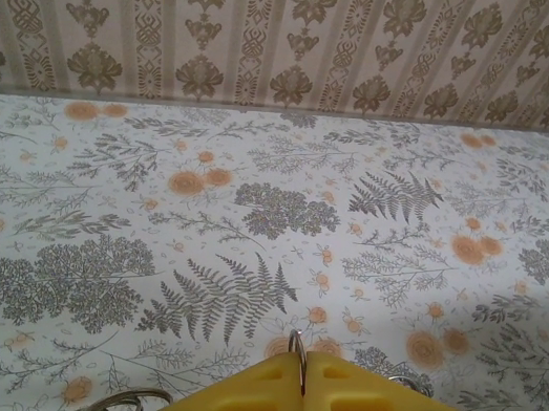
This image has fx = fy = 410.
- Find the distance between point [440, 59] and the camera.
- Roughly 66.6 cm from the viewpoint.
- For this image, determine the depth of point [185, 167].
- Estimated at 51.8 cm.
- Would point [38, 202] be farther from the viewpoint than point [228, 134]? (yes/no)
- no
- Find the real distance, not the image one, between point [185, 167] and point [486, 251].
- Somewhere around 40.6 cm.
